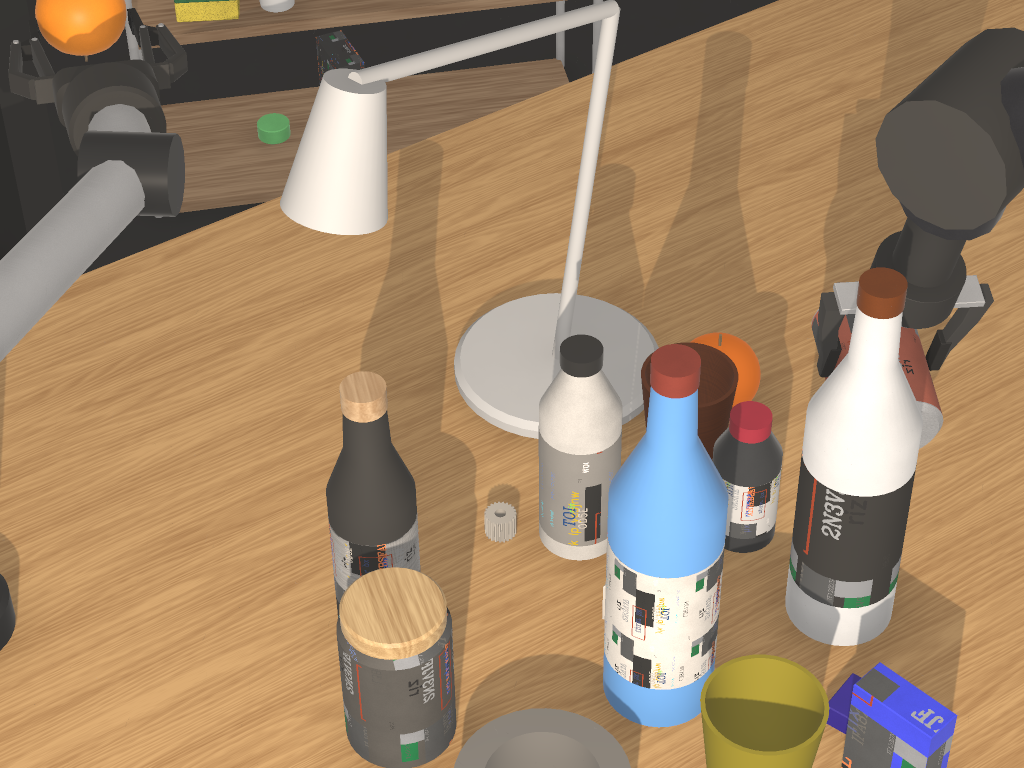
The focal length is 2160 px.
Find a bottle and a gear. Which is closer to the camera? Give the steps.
Bottle: pixel (369, 490), depth ≈ 141.2 cm
Gear: pixel (500, 522), depth ≈ 158.4 cm
Compare the depths: 141.2 < 158.4
Closer to the camera: bottle
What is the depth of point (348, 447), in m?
1.40
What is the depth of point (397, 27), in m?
3.49
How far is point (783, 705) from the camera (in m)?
1.39
